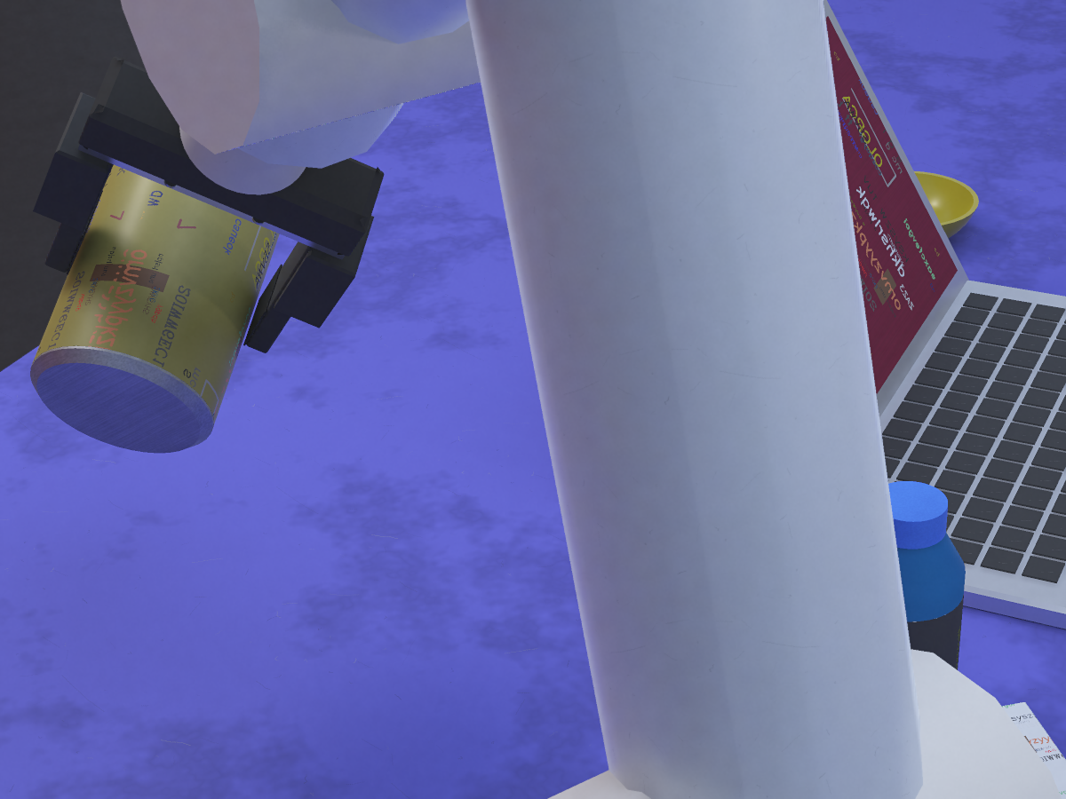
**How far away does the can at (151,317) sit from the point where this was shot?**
Close to 0.78 meters.

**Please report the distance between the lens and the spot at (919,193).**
It's roughly 1.17 meters from the lens.

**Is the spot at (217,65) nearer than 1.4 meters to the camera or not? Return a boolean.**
true

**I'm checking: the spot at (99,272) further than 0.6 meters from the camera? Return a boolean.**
true

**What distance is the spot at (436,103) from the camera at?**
1.49 meters, roughly.

